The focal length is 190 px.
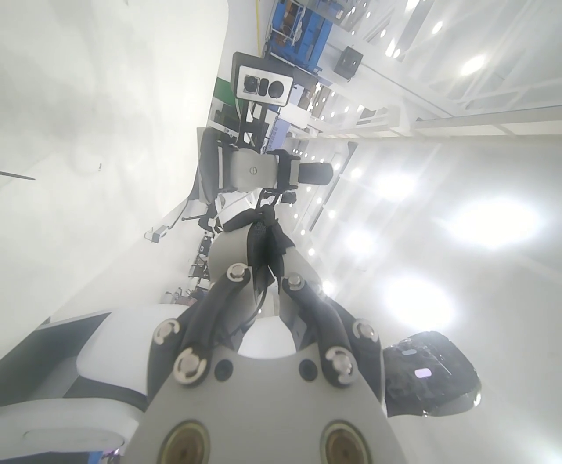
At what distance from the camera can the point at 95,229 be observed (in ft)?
1.05

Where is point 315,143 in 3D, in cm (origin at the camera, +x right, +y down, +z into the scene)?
(147.0, -287.4, 644.2)

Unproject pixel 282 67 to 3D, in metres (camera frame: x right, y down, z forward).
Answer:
(0.013, -0.178, 0.214)

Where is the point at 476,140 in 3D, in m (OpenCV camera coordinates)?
(3.659, -1.589, 3.479)

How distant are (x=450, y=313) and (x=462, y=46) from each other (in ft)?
15.74

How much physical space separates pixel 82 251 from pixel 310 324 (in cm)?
38.4

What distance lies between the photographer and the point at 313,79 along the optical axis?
4.36 meters

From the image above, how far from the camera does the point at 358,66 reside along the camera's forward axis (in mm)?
4002

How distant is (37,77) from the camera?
18.1 cm

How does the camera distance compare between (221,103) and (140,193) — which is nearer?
(140,193)

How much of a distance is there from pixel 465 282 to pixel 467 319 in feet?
1.85

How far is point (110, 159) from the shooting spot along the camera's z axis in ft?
1.00

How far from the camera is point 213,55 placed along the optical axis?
0.55 m

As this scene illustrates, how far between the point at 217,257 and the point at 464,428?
15.488 ft

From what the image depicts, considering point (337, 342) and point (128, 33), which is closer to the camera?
point (337, 342)

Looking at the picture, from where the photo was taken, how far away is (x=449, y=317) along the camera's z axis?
3.23m

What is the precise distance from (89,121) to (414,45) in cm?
628.0

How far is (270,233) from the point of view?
0.430ft

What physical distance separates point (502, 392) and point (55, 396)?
4460 millimetres

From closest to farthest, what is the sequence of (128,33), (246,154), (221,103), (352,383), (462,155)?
(352,383) < (246,154) < (128,33) < (221,103) < (462,155)

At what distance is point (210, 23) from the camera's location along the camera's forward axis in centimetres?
47.5

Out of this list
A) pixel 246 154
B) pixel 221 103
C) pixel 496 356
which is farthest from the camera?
pixel 496 356

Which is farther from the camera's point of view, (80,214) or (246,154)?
(80,214)
